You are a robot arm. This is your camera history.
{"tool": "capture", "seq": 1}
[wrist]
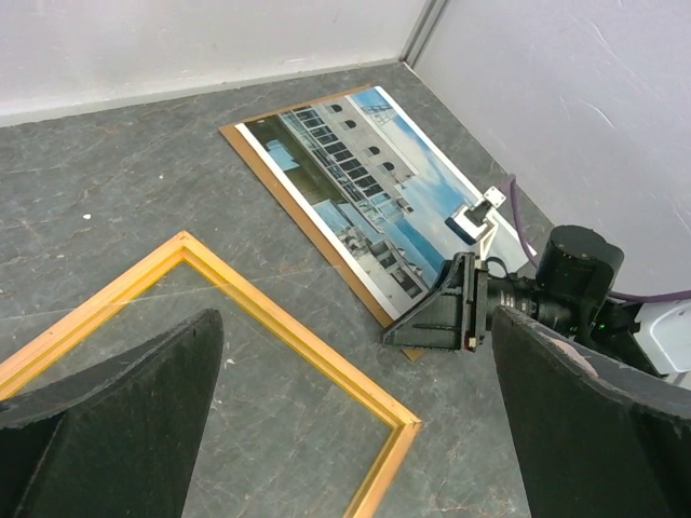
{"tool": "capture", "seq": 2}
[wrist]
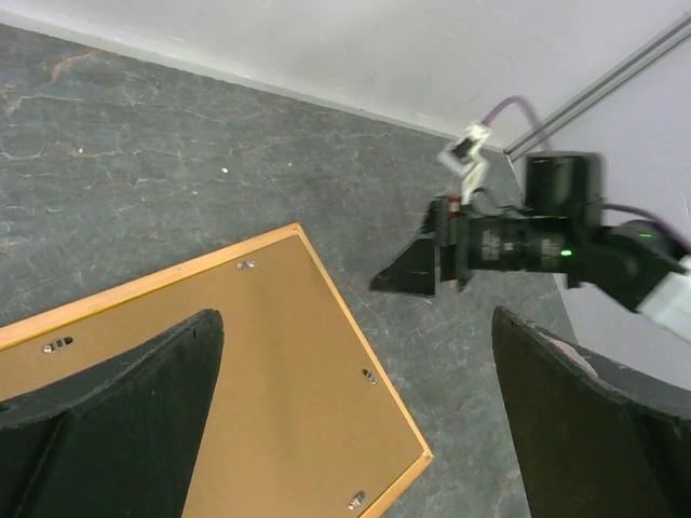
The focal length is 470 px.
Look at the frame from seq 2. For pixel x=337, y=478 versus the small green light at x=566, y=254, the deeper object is pixel x=337, y=478.
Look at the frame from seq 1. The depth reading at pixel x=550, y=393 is 10.1cm.
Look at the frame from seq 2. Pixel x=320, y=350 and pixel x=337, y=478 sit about 14.1cm from each other.
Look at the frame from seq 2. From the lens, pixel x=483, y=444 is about 62.8cm away.
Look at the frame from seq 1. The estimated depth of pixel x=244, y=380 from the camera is 47.5cm.
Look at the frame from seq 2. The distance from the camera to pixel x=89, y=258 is 46.4cm.
